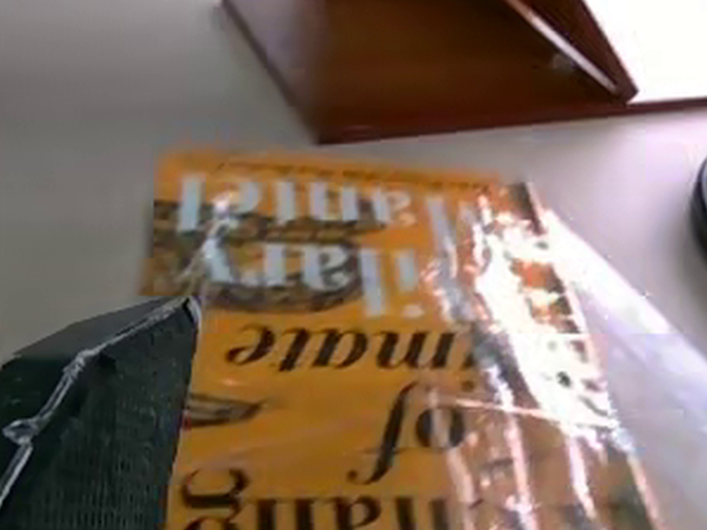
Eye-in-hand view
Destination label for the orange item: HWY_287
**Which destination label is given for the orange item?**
The orange item's destination label is HWY_287.

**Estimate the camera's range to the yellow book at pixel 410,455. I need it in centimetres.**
Approx. 24cm

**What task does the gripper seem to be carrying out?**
It seems to be picking up or handling a book in clear plastic.

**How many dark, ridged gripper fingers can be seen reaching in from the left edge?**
Just one

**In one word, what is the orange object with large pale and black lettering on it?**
Book

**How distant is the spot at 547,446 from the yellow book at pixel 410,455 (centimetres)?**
Approx. 4cm

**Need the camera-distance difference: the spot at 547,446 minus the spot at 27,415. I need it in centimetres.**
Approx. 17cm

